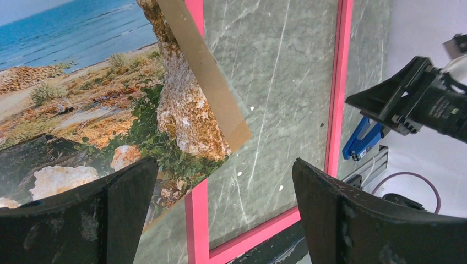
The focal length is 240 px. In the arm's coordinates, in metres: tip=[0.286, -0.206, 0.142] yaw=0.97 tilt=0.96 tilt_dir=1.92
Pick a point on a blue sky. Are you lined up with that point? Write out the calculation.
Blue sky: at (23, 10)
Spot straight below the gripper: (155, 137)
Offset right in the image ≈ -0.089 m
Offset up in the image ≈ 0.098 m
Image right, in the arm's axes = (cos(yaw), sin(yaw)) = (cos(0.97), sin(0.97)) = (0.565, 0.825)
Image up, in the arm's axes = (-sin(yaw), cos(yaw)) = (-0.825, 0.565)
Move = offset right × image right + offset up × image up = -0.089 × (0.565, 0.825) + 0.098 × (-0.825, 0.565) = (-0.131, -0.018) m
New position = tip + move = (0.286, -0.206) + (-0.131, -0.018) = (0.155, -0.224) m
Length of the move = √((-0.131)² + (-0.018)²) = 0.132 m
Lined up (within 0.02 m)? 0.132 ≥ 0.02, so no
